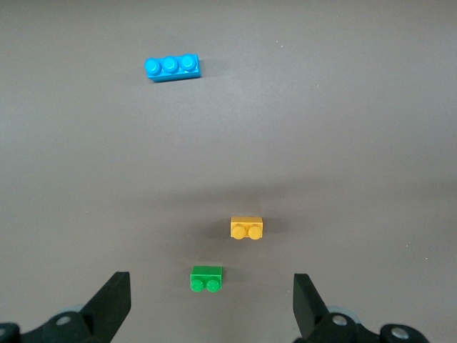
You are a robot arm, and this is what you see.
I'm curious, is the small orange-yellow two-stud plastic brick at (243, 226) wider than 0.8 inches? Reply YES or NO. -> YES
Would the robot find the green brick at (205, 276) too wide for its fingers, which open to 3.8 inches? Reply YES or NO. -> NO
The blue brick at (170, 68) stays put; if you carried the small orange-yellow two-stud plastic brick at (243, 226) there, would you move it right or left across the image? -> left
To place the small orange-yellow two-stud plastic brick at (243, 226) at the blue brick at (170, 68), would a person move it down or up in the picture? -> up
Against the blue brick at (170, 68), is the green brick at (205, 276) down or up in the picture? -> down
